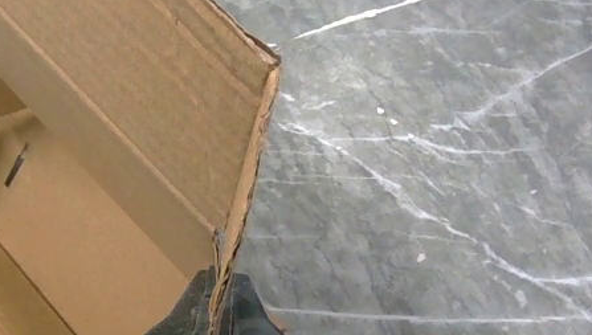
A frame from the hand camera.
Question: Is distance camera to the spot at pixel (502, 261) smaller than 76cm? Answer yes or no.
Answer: Yes

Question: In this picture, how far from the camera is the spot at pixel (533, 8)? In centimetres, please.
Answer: The camera is 38.9cm from the spot at pixel (533, 8).

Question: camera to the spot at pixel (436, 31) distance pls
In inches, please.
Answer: 15.0in.

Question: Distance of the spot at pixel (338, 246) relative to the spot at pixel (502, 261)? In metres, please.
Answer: That's roughly 0.088m.

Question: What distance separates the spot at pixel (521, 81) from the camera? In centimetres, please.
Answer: The depth is 36.5cm.

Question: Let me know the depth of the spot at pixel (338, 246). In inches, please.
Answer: I'd estimate 12.5in.

